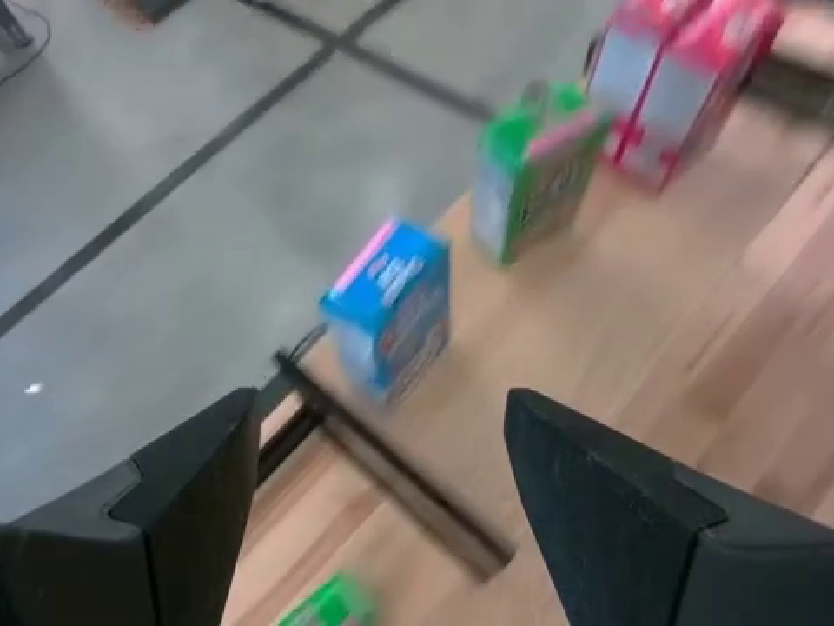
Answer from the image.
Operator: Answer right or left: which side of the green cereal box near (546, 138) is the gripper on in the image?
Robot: left
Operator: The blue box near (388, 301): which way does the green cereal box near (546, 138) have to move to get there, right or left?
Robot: left
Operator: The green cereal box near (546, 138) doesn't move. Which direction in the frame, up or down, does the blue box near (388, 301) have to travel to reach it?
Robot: up
